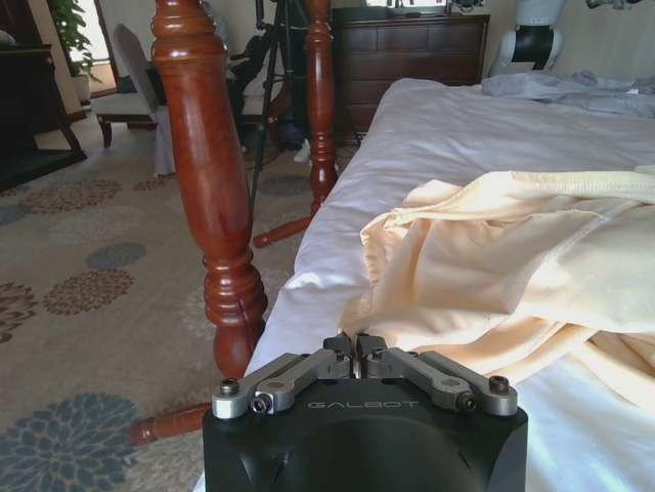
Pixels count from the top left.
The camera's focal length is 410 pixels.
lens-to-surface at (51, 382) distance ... 1.13 m.
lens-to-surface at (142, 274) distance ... 1.62 m.
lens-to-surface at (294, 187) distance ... 2.44 m.
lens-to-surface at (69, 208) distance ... 2.25 m.
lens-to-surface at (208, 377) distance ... 1.13 m.
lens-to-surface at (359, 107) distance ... 3.17 m.
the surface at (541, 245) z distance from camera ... 0.32 m.
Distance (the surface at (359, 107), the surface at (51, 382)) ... 2.73 m.
